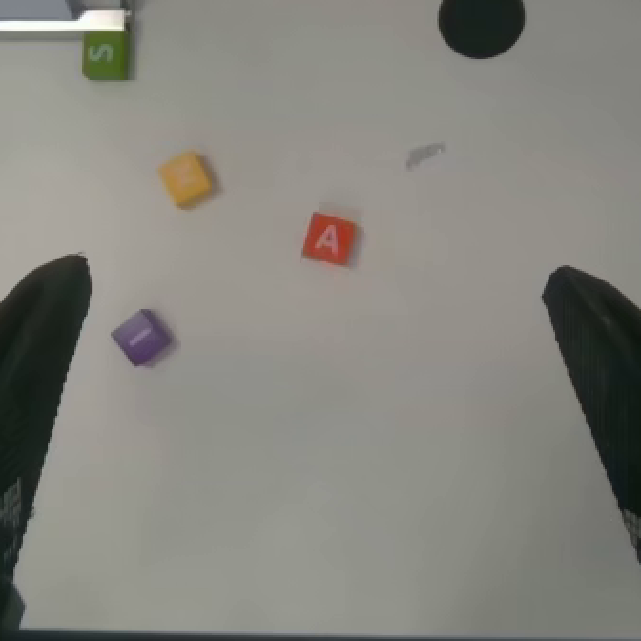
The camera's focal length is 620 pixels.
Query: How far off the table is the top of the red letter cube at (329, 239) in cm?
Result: Its top is 1.6 centimeters up.
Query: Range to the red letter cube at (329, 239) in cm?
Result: Depth: 42.2 centimeters.
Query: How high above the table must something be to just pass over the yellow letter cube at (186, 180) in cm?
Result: Its top is 1.6 centimeters up.
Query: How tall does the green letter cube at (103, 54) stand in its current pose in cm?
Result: It's 1.7 centimeters tall.
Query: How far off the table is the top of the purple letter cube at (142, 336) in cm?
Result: Its top is 1.6 centimeters up.
